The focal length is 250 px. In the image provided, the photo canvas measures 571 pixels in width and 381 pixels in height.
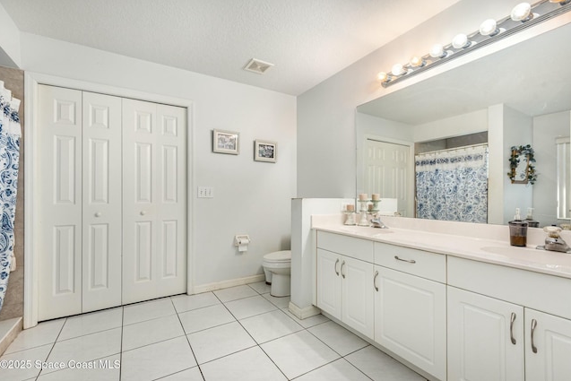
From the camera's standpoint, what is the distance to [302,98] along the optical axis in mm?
3194

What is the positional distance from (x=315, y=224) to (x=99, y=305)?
2055 millimetres

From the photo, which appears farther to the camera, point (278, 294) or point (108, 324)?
point (278, 294)

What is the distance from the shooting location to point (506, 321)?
104 centimetres

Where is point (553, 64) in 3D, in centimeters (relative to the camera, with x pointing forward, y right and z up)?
(132, 140, 66)

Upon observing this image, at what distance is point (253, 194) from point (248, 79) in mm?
1307

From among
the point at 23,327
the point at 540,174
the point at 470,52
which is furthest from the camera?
the point at 23,327

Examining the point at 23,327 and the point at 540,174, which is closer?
the point at 540,174

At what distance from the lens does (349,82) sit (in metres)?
2.52

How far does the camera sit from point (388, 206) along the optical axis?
7.11 feet

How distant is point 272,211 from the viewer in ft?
10.3

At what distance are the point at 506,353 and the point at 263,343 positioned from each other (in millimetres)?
1334

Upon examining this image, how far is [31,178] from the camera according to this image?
6.41 ft

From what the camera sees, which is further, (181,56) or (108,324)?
(181,56)

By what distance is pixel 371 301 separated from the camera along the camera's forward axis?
5.36 ft

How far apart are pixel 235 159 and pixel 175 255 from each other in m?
1.21

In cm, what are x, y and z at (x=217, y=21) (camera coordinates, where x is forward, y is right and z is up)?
(188, -51, 126)

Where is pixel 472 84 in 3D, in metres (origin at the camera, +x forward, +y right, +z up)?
(1.64, 1.21, 0.69)

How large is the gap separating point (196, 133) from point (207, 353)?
78.7 inches

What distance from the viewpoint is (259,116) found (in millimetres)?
3045

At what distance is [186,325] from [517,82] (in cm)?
276

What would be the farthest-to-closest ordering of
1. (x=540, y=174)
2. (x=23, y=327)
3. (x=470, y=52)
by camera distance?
(x=23, y=327) > (x=470, y=52) > (x=540, y=174)

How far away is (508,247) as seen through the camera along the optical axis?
1.35 meters
